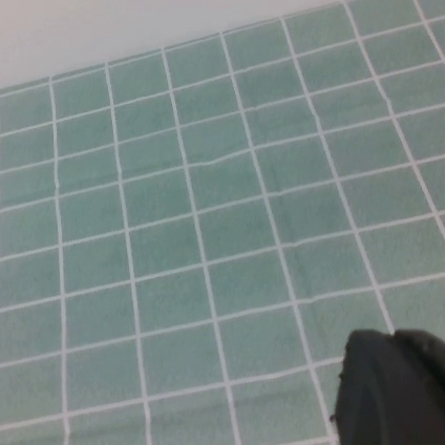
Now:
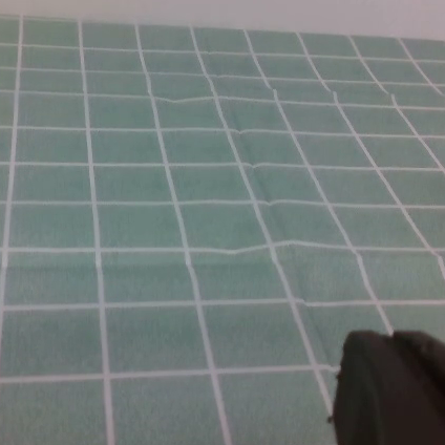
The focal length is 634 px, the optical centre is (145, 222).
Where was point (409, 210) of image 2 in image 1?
hidden
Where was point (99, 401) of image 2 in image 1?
out of view
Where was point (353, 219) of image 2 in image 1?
hidden
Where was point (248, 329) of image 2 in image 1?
out of view
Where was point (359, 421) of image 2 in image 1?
on the gripper
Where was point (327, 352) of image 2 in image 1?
out of view
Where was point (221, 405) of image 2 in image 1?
out of view
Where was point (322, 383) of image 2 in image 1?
out of view
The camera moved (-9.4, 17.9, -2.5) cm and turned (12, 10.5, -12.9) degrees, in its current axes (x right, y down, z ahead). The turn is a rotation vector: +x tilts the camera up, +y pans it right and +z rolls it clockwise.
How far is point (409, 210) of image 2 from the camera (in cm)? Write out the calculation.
Match in image 1: hidden, so can't triangulate
Depth ≈ 37.7 cm
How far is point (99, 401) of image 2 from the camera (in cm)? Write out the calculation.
Match in image 1: out of view, so can't triangulate
Depth ≈ 26.3 cm
